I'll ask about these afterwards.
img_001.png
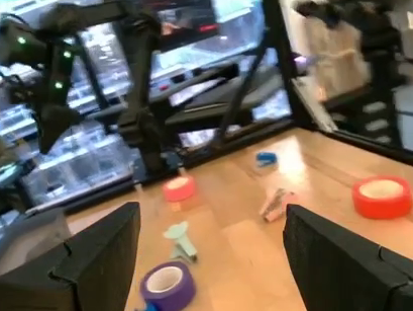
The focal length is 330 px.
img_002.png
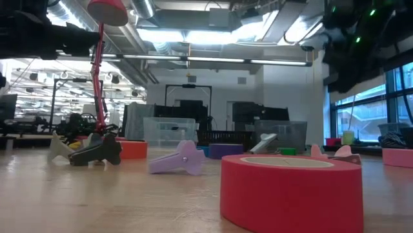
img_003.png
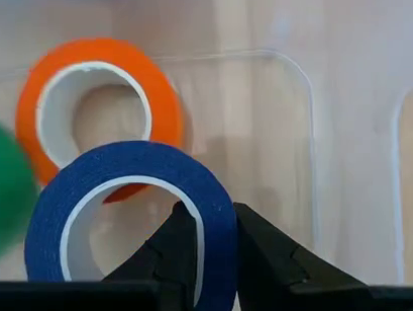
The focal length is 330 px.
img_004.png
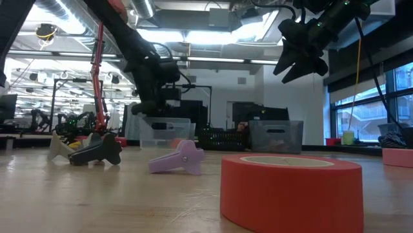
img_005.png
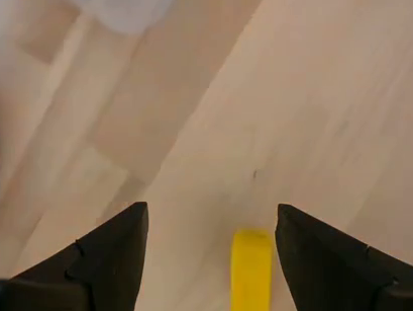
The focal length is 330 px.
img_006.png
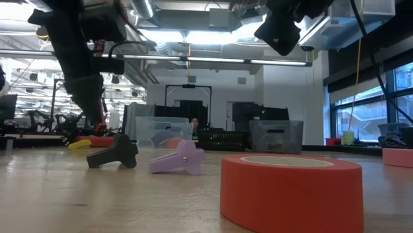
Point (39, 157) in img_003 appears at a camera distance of 12.0 cm.
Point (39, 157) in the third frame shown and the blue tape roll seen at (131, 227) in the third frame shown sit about 4.7 cm from each other.
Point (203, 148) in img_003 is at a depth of 13.9 cm.
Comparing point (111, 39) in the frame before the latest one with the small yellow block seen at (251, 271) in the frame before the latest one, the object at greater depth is point (111, 39) in the frame before the latest one.
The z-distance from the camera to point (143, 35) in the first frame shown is 79.0 cm.
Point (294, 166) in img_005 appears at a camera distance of 16.6 cm.
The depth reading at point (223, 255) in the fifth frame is 16.7 cm.
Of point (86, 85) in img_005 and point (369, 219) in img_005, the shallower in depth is point (369, 219) in img_005.
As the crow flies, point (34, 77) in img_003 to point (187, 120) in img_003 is 6.3 cm.
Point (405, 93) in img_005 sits 16.0 cm from the camera.
